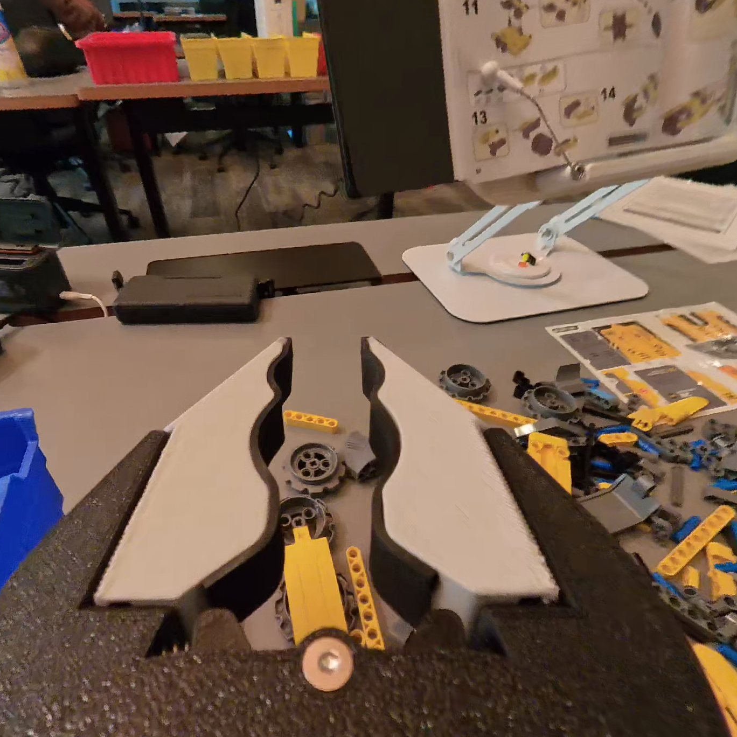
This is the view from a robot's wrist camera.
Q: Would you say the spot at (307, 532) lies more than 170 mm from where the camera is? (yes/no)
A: Yes
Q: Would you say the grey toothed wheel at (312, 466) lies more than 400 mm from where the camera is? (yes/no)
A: No
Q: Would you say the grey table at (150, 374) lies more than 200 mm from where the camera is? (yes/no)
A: Yes
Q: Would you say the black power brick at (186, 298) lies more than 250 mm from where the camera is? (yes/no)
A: Yes
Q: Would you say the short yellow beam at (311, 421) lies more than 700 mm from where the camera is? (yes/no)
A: No
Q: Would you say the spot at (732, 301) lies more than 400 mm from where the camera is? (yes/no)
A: Yes
